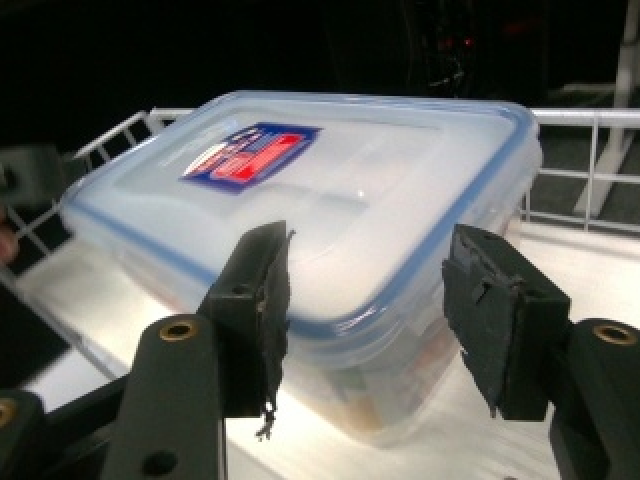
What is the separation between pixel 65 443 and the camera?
63mm

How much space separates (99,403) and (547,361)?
74mm

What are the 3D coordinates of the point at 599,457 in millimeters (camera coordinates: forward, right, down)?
(63, 41, 32)

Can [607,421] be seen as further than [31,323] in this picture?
No

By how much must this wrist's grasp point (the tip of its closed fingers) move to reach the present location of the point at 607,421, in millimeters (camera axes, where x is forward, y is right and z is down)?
(-56, 27, 17)

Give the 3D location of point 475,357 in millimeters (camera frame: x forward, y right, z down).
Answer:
(92, 33, 25)

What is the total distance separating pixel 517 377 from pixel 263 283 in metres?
0.049

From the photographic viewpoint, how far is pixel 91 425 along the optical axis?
2.57 inches

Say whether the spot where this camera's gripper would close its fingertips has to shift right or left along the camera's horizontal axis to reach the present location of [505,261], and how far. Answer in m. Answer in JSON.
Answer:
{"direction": "right", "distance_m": 0.026}

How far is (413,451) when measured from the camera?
32.1 cm

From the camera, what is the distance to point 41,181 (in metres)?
0.194

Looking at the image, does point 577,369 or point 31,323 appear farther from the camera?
point 31,323

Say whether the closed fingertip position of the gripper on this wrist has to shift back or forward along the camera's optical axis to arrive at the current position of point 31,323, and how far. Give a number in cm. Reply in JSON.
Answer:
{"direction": "forward", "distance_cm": 43.9}

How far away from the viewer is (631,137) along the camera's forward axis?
4.943ft

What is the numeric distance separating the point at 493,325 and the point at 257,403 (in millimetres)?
47

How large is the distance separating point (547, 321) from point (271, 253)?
5.3 cm

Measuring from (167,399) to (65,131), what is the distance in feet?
1.944

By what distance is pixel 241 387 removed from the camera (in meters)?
0.078

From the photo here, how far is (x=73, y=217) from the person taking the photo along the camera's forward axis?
0.944ft

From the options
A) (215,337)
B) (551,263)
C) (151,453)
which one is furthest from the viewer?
(551,263)

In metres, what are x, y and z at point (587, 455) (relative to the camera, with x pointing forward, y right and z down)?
(0.064, 0.040, 0.032)

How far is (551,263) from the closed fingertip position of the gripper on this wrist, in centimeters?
36.7

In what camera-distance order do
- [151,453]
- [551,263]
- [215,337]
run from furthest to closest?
[551,263] → [215,337] → [151,453]

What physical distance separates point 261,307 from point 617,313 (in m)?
0.384

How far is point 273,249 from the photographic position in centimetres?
9.1

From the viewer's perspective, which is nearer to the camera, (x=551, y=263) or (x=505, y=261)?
(x=505, y=261)

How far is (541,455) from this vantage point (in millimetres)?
292
